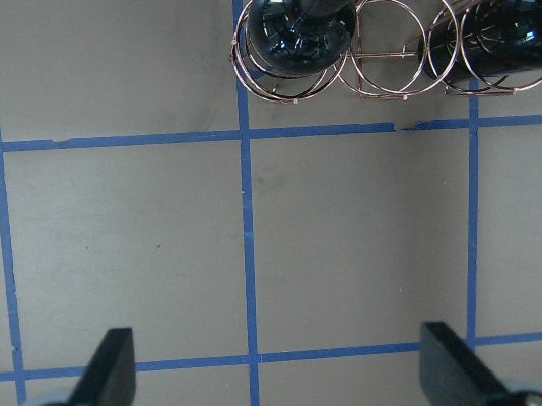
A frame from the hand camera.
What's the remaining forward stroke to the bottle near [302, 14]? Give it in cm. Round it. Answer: Around 12 centimetres.
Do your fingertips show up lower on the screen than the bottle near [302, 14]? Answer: Yes.
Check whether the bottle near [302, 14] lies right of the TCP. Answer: Yes.
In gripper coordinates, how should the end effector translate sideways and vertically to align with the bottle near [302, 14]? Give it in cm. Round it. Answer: Right by 2 centimetres, up by 13 centimetres.
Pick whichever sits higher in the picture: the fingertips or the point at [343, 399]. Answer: The fingertips.
